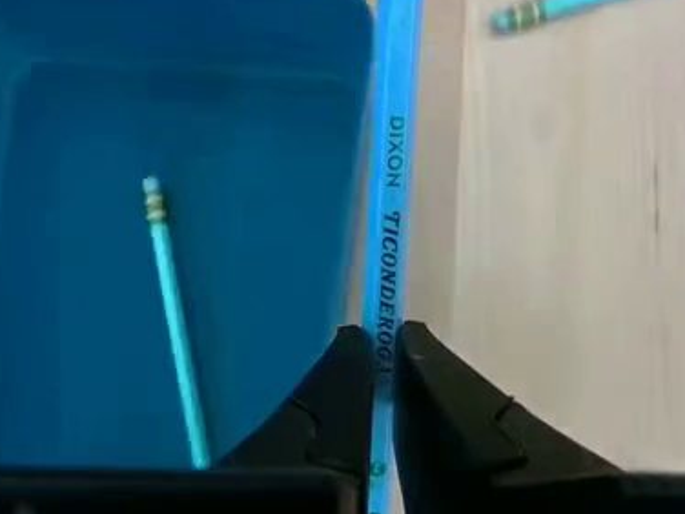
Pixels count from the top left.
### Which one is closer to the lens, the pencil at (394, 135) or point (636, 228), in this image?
The pencil at (394, 135), it seems.

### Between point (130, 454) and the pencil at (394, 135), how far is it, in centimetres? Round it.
Close to 21 cm.

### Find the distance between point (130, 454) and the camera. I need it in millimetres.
Approximately 244 mm.

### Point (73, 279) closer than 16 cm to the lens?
no

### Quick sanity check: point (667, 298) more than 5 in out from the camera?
yes

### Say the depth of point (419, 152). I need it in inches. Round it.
That's 9 in.

